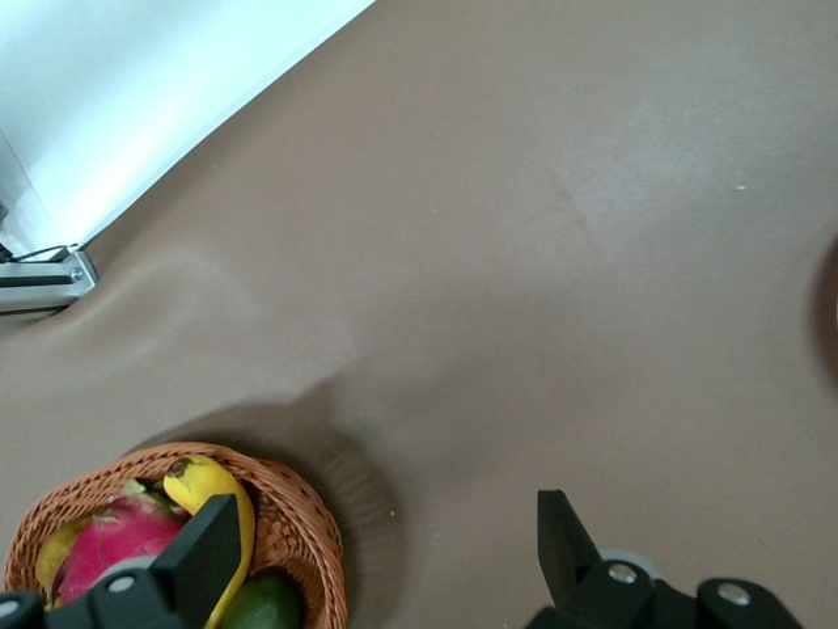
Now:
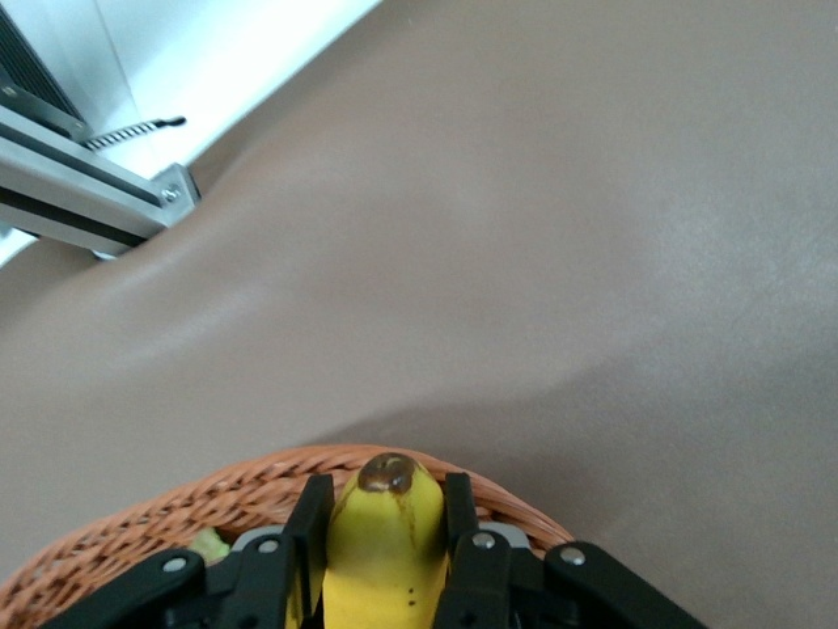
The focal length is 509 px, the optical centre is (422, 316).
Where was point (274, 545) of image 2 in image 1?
on the gripper
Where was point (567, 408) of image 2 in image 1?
[310, 408]
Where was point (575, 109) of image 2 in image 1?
[310, 241]
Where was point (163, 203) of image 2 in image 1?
[73, 281]
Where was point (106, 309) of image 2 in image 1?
[47, 348]
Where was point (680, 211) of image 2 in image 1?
[362, 308]
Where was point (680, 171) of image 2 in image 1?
[362, 285]
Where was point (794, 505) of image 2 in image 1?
[405, 453]
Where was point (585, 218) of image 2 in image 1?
[317, 308]
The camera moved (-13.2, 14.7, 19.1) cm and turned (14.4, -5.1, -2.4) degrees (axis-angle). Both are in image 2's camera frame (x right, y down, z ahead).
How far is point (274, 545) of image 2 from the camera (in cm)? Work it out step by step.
Match in image 1: it moves with the camera, so can't triangulate
Estimated depth ≈ 11.6 cm
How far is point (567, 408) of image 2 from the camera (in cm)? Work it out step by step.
Match in image 1: (310, 408)
Lens distortion: small
Without the rotation = (310, 408) rotated by (-14.4, 5.1, 2.4) degrees = (343, 542)
Disparity in x = 343 - 567 = -224 px
Pixels from centre = 343 - 422 = -79 px
Depth = (focal length · move right - pixels from centre · move ahead) / disparity = (509 · (-13.2) - (-79) · 19.1) / (-224) = (-6718.8 - (-1508.9)) / (-224) = -5209.9 / (-224) = 23.3 cm
